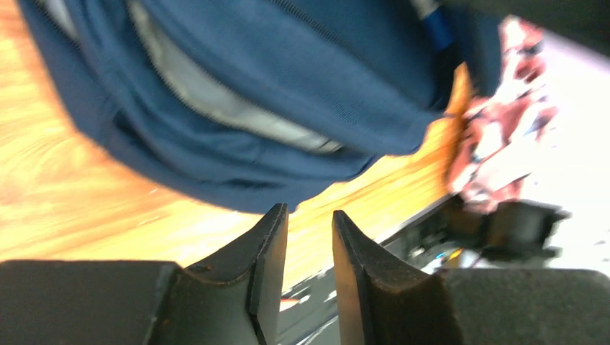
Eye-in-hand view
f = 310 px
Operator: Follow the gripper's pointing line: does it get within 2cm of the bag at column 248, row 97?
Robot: No
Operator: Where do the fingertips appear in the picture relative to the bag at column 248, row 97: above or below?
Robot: Below
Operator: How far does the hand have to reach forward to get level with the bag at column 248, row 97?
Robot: Around 4.8cm
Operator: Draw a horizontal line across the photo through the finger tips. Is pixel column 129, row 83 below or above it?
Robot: Above
